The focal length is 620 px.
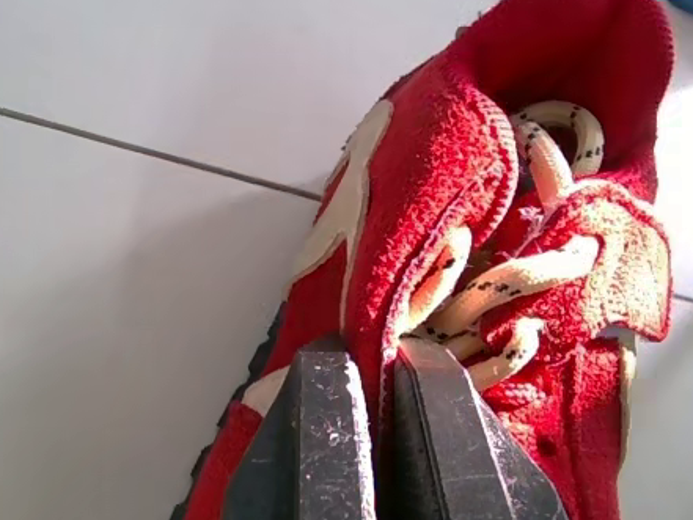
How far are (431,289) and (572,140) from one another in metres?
0.055

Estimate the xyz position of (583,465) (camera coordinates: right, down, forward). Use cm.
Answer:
(3.9, 3.4, 10.3)

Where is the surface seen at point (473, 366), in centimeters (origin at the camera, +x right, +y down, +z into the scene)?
(2.0, 1.7, 9.8)

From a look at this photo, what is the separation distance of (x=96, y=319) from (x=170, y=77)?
78 millimetres

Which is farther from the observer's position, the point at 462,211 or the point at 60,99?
the point at 60,99

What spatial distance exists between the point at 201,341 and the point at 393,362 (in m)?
0.056

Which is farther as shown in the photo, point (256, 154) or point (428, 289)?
point (256, 154)

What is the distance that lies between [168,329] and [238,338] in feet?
0.050

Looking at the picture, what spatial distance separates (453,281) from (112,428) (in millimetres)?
67

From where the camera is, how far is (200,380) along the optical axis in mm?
123

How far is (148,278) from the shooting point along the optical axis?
5.15 inches

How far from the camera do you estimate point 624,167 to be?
0.129 m

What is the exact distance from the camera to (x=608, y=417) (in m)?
0.109

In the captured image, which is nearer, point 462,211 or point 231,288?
point 462,211

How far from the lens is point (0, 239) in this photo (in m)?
0.120

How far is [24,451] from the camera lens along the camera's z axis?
100 millimetres

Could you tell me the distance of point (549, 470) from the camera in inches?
3.93

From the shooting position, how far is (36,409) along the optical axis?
10.5 cm

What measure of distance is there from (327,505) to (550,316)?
0.189 feet

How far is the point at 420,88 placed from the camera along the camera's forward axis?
4.43 inches

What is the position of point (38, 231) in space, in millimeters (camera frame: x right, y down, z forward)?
(-64, -6, 125)
